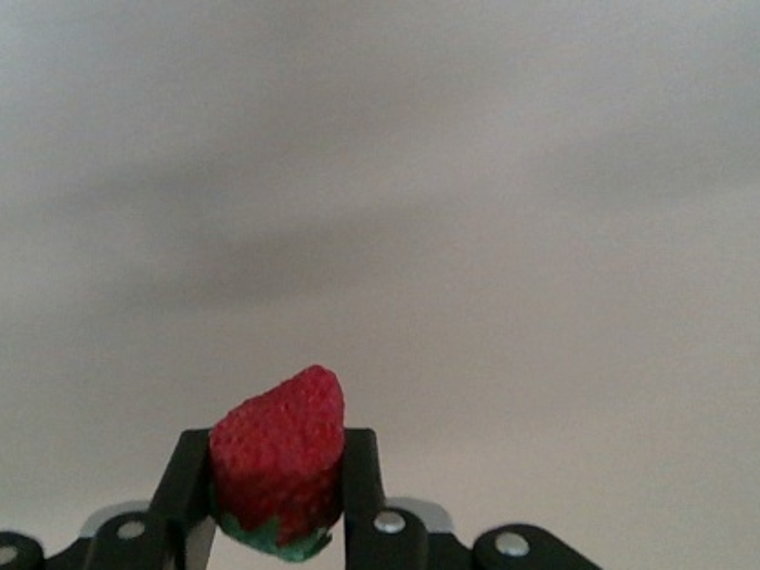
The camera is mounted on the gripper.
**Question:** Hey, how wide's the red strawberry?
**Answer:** Roughly 2.6cm.

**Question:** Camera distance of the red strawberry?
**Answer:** Roughly 14.0cm from the viewpoint.

